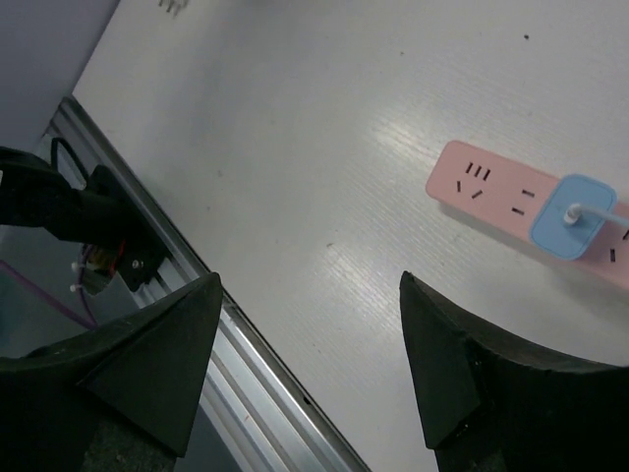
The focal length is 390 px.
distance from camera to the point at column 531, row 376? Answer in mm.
Around 54 millimetres.
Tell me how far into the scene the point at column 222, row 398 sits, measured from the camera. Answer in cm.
Its depth is about 37.8 centimetres.
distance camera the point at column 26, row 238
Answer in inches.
Looks like 24.9 inches.
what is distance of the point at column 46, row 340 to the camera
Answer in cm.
Around 55.0 centimetres.
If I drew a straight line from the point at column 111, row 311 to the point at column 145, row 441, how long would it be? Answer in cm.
That's roughly 46.0 centimetres.
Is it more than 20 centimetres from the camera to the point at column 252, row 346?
yes
